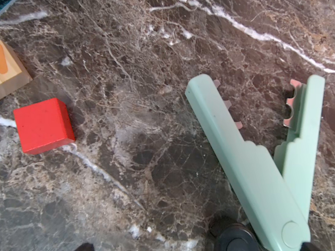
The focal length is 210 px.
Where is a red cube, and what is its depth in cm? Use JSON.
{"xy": [44, 130], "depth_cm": 14.6}
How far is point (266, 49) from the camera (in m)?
0.203
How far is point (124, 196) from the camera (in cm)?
16.0
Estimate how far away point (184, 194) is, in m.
0.167
